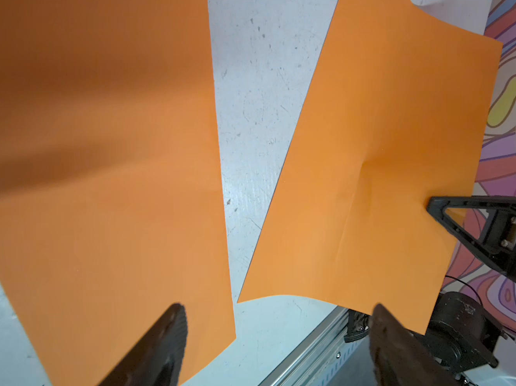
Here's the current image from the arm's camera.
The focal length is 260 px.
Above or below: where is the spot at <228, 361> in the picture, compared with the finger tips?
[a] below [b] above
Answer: [a] below
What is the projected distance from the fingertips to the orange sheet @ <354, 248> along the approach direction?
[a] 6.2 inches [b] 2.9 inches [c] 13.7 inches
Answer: [a] 6.2 inches
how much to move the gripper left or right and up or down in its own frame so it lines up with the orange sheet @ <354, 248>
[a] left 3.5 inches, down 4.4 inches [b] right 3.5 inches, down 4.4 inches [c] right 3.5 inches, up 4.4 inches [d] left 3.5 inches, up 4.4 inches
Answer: [b] right 3.5 inches, down 4.4 inches
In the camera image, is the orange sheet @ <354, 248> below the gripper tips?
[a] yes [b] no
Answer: [b] no
